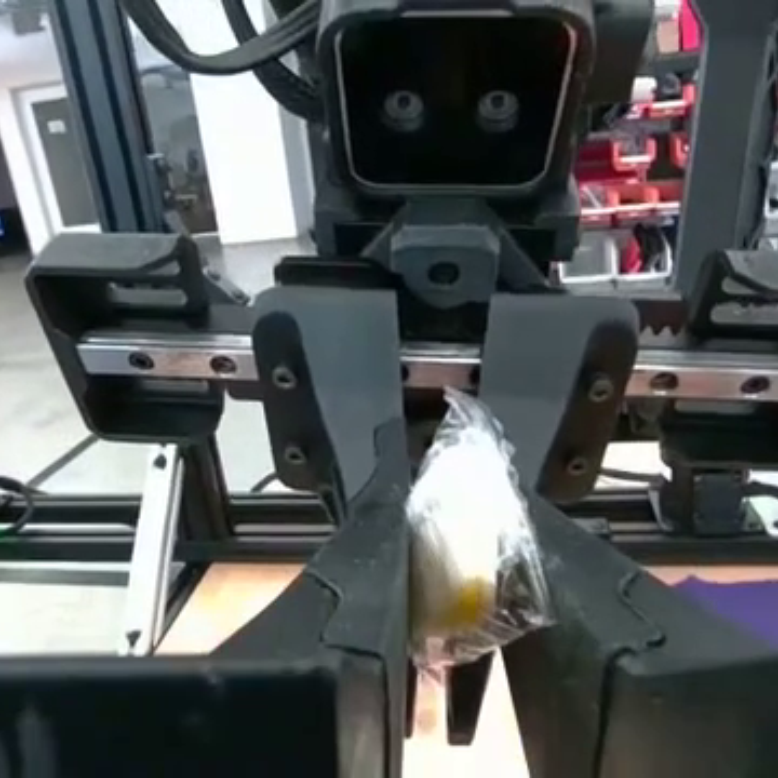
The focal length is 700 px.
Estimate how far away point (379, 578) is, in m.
0.072
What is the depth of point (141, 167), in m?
0.434
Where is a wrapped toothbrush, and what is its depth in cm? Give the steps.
Pixel: (459, 487)
Edges: (411, 534), (528, 513)
Size in pixels = sqrt((528 - 411)^2 + (534 - 513)^2) = 119 px
Actual size ≈ 1.5 cm
Distance = focal length * actual size / size in pixels = 700 * 1.5 / 119 = 8.8 cm
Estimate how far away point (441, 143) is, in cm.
14.5
